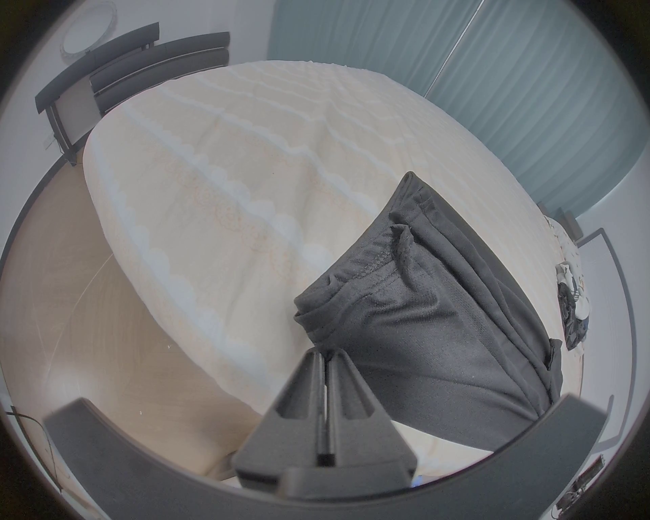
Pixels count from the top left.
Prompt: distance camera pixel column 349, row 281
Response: approximately 11.5 centimeters

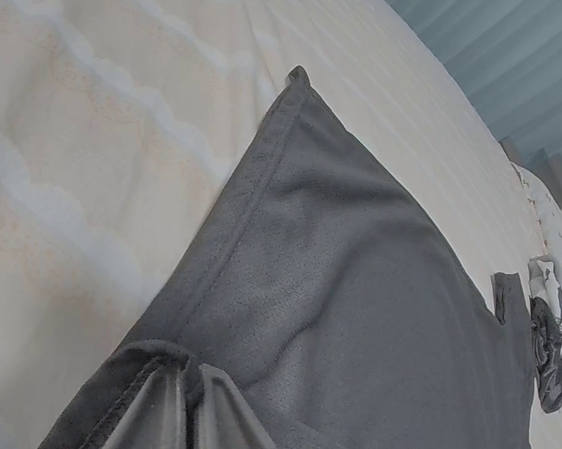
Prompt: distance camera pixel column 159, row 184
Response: approximately 13.2 centimeters

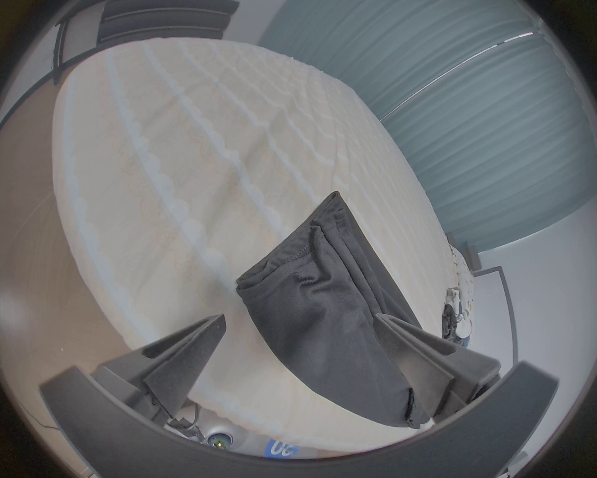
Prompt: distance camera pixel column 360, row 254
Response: approximately 21.8 centimeters

